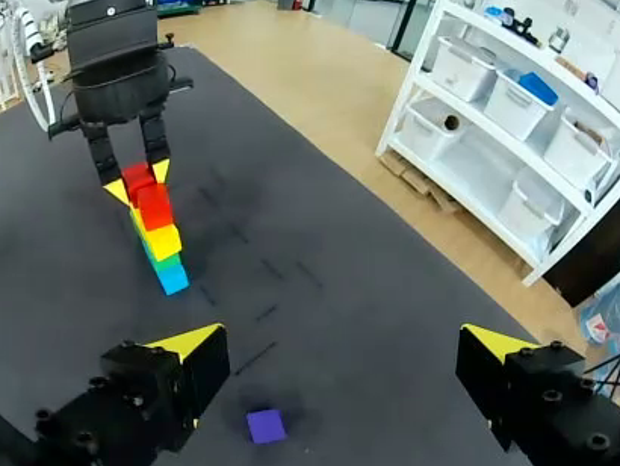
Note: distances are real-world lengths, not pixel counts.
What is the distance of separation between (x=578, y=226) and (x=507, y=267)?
18.17 inches

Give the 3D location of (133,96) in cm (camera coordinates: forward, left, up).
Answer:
(17.4, 11.9, 8.7)

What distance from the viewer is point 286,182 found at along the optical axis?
0.48m

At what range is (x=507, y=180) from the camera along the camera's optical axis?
161.0 cm

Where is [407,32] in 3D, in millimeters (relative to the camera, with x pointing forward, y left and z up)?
(2769, -962, 2113)

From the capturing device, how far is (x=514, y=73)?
3.811 feet

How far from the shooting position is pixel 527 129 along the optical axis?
1.08 metres

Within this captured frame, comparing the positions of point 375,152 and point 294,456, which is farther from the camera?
point 375,152

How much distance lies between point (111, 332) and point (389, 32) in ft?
12.29

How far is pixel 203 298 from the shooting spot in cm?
34.8

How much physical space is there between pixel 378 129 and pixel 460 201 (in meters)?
0.77

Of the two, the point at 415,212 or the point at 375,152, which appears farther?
the point at 375,152

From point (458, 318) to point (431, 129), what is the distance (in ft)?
4.26

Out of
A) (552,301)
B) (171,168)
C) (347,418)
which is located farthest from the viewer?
(552,301)

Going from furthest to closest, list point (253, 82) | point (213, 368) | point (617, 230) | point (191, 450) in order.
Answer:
point (253, 82), point (617, 230), point (191, 450), point (213, 368)

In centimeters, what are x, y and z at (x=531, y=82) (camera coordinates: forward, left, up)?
(108.4, -99.4, 69.3)

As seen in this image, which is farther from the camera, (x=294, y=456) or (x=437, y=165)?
(x=437, y=165)

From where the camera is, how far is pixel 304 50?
2554mm

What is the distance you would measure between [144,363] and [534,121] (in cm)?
144.9

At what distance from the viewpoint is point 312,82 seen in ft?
7.20

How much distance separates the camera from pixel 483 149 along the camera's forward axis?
5.652 feet

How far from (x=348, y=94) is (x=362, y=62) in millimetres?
733

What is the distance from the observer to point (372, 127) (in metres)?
1.97
